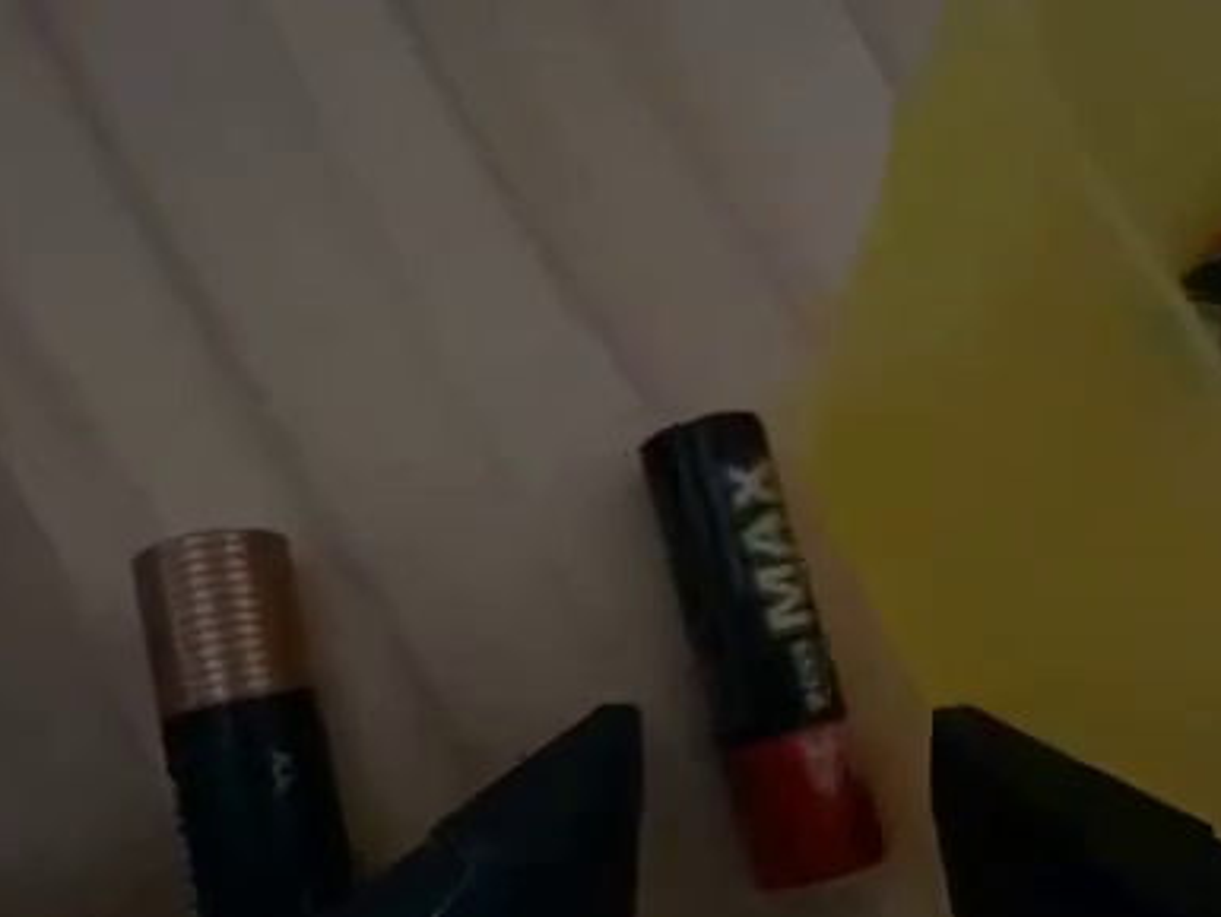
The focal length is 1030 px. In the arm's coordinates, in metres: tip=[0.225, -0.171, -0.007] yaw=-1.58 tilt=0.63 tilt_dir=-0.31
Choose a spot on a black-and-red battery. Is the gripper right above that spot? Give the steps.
Black-and-red battery: at (759, 648)
Spot straight below the gripper: (789, 750)
Offset right in the image ~ -0.004 m
Offset up in the image ~ 0.010 m
Image right, in the arm's axes = (cos(yaw), sin(yaw)) = (cos(-1.58), sin(-1.58)) = (-0.009, -1.000)
Image up, in the arm's axes = (-sin(yaw), cos(yaw)) = (1.000, -0.009)
Move = offset right * image right + offset up * image up = -0.004 * (-0.009, -1.000) + 0.010 * (1.000, -0.009) = (0.010, 0.004) m
Goal = tip + move = (0.225, -0.171) + (0.010, 0.004) = (0.235, -0.167) m
Distance to move = sqrt(0.010**2 + 0.004**2) = 0.011 m
Lined up (within 0.02 m)? 0.011 < 0.02, so yes
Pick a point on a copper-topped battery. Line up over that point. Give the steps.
Copper-topped battery: at (239, 715)
Spot straight below the gripper: (789, 750)
Offset right in the image ~ -0.054 m
Offset up in the image ~ 0.002 m
Image right, in the arm's axes = (cos(yaw), sin(yaw)) = (cos(-1.58), sin(-1.58)) = (-0.009, -1.000)
Image up, in the arm's axes = (-sin(yaw), cos(yaw)) = (1.000, -0.009)
Move = offset right * image right + offset up * image up = -0.054 * (-0.009, -1.000) + 0.002 * (1.000, -0.009) = (0.002, 0.054) m
Goal = tip + move = (0.225, -0.171) + (0.002, 0.054) = (0.227, -0.117) m
Distance to move = sqrt(0.002**2 + 0.054**2) = 0.054 m
Lined up to begin with (within 0.02 m)? 0.054 >= 0.02, so no
